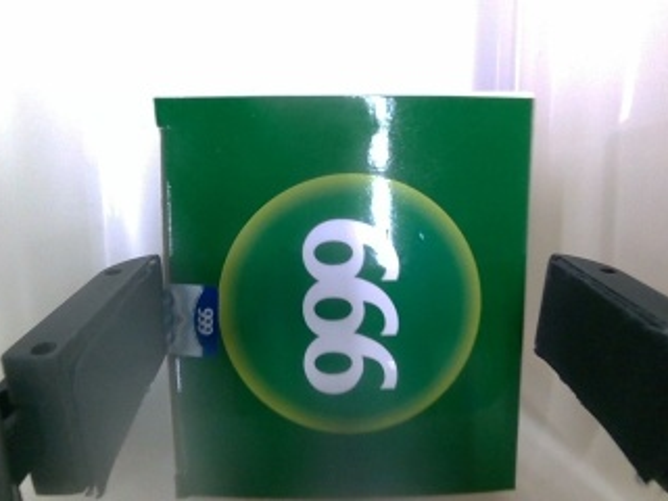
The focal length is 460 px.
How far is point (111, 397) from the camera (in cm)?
7.3
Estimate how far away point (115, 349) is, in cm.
7.4
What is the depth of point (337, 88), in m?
0.179
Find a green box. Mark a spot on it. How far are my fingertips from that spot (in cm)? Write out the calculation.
Where the fingertips would meet: at (348, 276), depth ≈ 11.2 cm
Green box: at (345, 209), depth ≈ 7.9 cm
Ahead = object depth - fingertip depth = 7.9 - 11.2 = -3.3 cm
Right of the fingertips ≈ -0.3 cm
Down from the fingertips ≈ -1.4 cm
Distance = sqrt(ahead^2 + right^2 + down^2) = sqrt((-3.3)^2 + (-0.3)^2 + (-1.4)^2) = 3.6 cm
